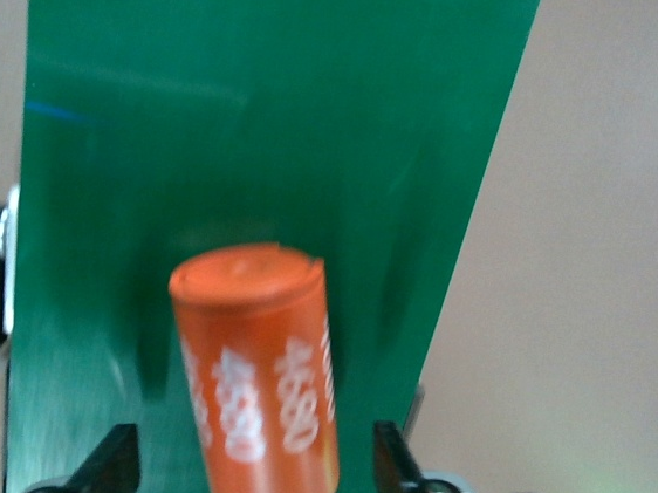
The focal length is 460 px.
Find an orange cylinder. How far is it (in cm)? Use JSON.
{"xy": [256, 390], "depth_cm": 12.4}
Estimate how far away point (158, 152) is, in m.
0.137
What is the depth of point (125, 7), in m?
0.123
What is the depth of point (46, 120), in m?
0.128
